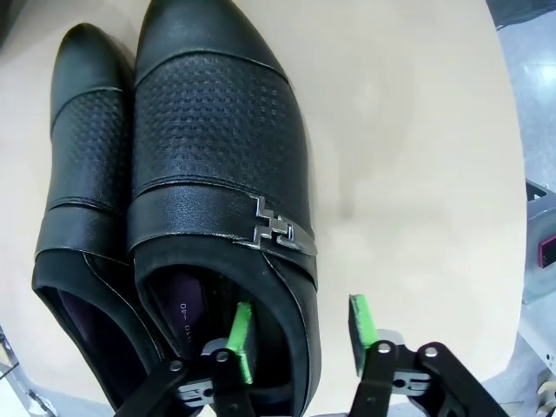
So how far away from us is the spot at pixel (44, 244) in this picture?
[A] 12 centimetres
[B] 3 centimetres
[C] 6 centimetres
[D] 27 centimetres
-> [A]
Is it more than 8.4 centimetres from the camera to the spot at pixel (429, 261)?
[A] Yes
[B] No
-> [A]
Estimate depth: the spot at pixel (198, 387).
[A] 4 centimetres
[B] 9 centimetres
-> [B]
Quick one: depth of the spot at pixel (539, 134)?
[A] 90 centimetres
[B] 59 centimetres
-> [A]
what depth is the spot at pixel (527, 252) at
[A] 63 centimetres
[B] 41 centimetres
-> [A]
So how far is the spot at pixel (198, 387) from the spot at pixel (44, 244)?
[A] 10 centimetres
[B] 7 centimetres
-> [A]
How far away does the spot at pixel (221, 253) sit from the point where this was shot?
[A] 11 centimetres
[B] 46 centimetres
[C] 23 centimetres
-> [A]
